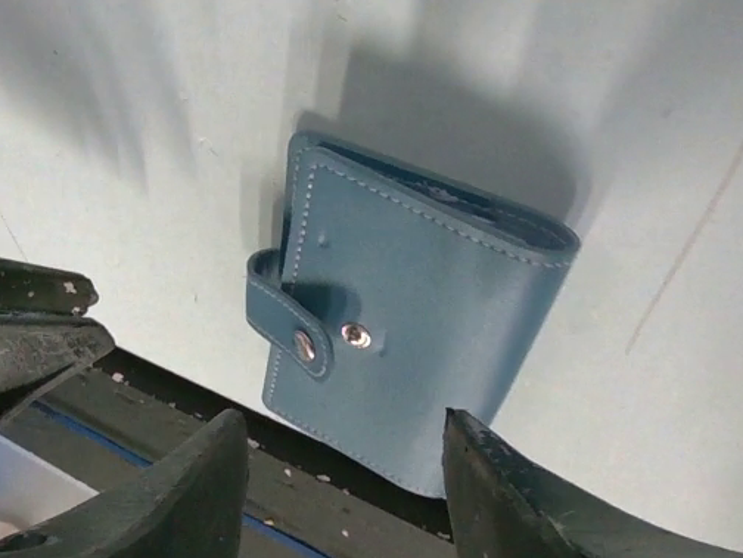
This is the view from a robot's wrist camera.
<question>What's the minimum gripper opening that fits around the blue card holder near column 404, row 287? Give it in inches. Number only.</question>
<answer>3.3</answer>
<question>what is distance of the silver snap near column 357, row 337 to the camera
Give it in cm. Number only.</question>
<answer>18.4</answer>
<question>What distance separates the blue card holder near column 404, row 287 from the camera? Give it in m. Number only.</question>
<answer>0.166</answer>
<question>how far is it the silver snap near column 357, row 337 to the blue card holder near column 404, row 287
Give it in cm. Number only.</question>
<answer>2.5</answer>
